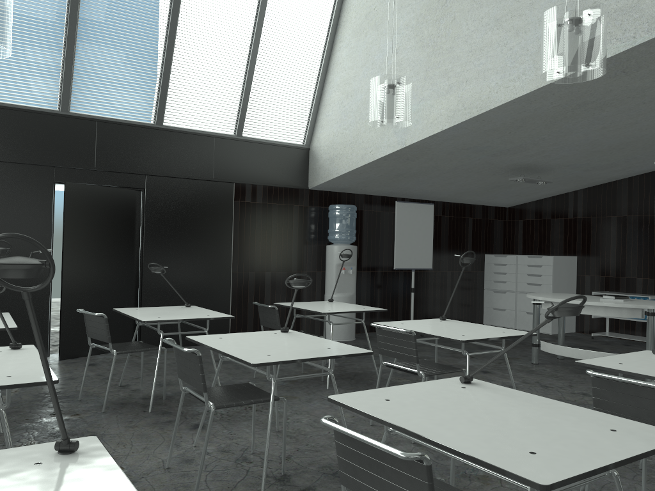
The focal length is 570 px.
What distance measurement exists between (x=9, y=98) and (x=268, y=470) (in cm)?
474

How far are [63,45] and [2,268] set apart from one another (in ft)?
18.0

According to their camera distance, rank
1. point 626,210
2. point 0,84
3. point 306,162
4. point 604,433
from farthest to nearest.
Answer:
point 626,210, point 306,162, point 0,84, point 604,433

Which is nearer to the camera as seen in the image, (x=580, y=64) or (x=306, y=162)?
(x=580, y=64)

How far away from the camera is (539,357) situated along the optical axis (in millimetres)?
6527

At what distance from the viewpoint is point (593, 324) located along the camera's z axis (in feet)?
27.6

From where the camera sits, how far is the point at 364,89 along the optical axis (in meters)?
6.64

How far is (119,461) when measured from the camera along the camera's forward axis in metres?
3.11

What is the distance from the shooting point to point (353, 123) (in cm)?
679

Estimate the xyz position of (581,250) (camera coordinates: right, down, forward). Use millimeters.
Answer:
(3860, 83, 8612)

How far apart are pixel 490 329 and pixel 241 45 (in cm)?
459

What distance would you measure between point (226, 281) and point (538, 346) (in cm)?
366

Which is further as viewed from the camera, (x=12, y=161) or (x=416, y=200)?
(x=416, y=200)

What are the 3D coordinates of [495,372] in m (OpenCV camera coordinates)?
(1.67, 1.26, 5.63)

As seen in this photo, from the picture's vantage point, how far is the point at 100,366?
5.49m

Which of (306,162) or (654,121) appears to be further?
(306,162)

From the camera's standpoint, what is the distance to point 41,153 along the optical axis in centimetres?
581

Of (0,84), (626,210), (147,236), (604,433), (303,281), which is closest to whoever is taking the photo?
(604,433)

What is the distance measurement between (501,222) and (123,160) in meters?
6.27

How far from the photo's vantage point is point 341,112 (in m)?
7.01

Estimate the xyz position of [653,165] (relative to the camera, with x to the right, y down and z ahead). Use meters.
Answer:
(4.28, -1.05, 7.44)

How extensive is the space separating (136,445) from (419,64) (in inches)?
176

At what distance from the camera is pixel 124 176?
6.28 metres
